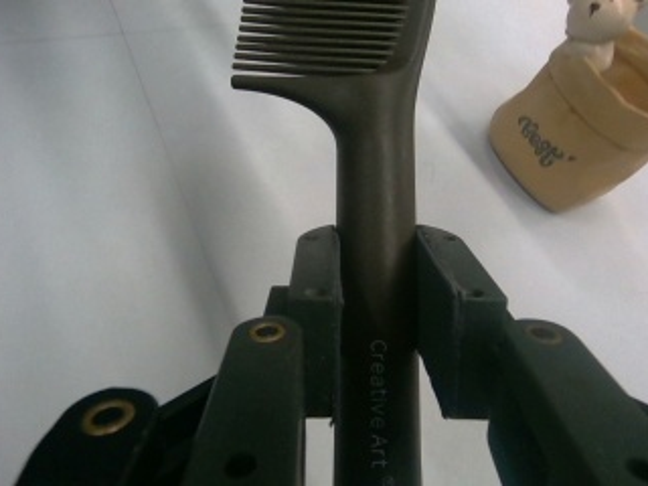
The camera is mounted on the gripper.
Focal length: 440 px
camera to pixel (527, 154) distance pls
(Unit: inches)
10 inches
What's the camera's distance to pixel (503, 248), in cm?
24 centimetres
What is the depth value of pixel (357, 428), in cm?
8 centimetres
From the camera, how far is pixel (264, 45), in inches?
4 inches
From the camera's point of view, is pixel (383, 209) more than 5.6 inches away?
No
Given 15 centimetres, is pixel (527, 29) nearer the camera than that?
No
